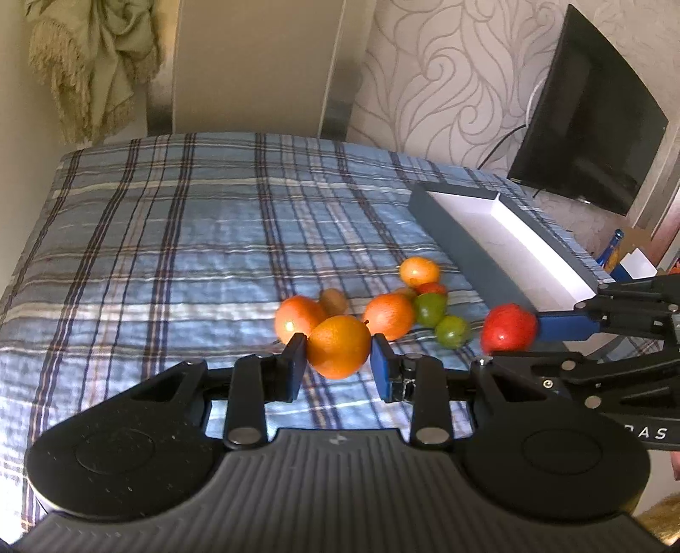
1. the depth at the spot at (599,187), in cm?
In camera coordinates, the spot at (599,187) has a depth of 84.9 cm.
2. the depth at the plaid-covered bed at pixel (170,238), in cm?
In camera coordinates, the plaid-covered bed at pixel (170,238) has a depth of 28.7 cm.
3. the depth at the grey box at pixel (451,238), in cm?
In camera coordinates, the grey box at pixel (451,238) has a depth of 34.6 cm.
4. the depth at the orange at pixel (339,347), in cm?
In camera coordinates, the orange at pixel (339,347) has a depth of 14.0 cm.
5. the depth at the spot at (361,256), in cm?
In camera coordinates, the spot at (361,256) has a depth of 32.6 cm.
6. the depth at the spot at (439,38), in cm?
In camera coordinates, the spot at (439,38) has a depth of 53.6 cm.
